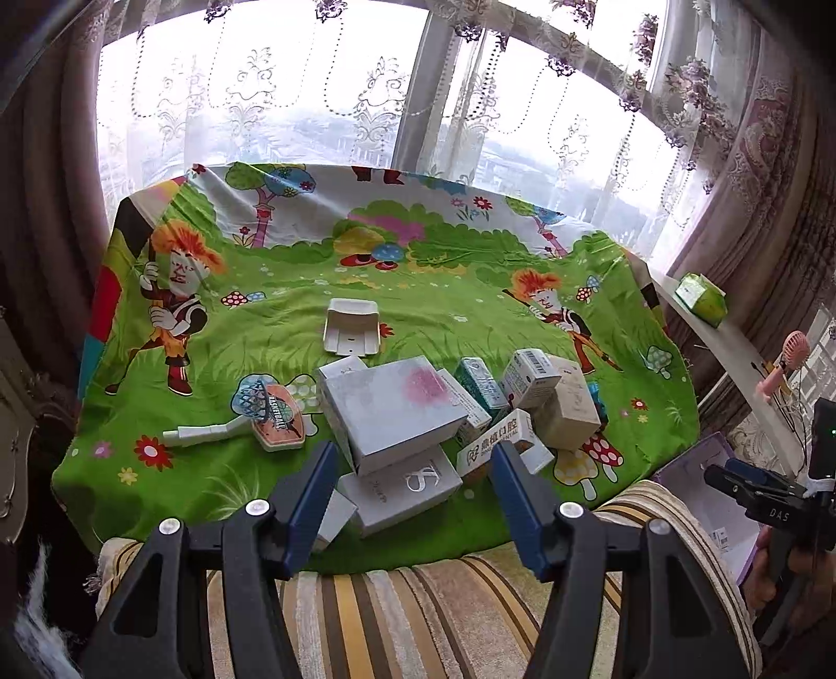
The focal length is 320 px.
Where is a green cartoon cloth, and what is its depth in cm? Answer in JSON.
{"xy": [210, 298], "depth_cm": 35.7}
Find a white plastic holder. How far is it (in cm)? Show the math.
Position in the image: (352, 322)
Edge pixels: (325, 326), (378, 328)
Size in pixels = √((378 - 325)² + (328 - 326)²) = 53 px
True size ≈ 6.4 cm
Distance from the camera = focal length × true size / size in pixels = 320 × 6.4 / 53 = 38.6 cm
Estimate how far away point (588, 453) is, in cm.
31.9
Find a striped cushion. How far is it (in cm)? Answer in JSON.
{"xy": [465, 616], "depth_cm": 13.0}
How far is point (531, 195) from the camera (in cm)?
67.3
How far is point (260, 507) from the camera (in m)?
0.07
